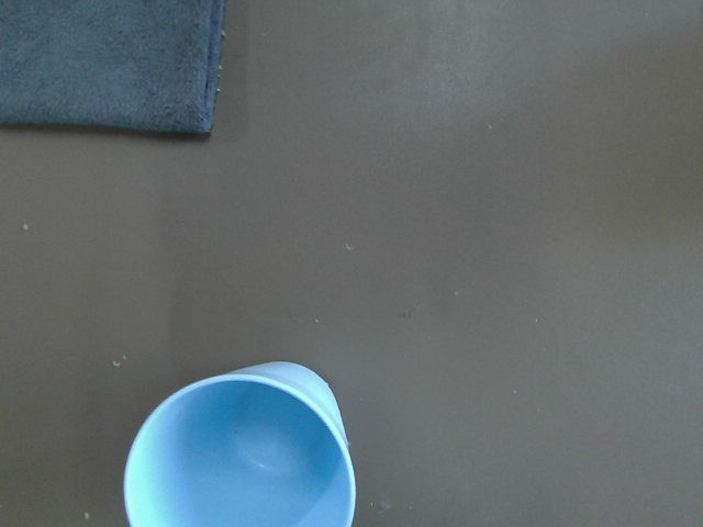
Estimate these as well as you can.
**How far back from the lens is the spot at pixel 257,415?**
Roughly 0.250 metres

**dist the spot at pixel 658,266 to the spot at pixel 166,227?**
Roughly 0.244 metres

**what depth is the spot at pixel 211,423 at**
Roughly 0.236 metres

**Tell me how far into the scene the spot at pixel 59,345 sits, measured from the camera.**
Roughly 0.256 metres

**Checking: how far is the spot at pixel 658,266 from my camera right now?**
Roughly 0.247 metres

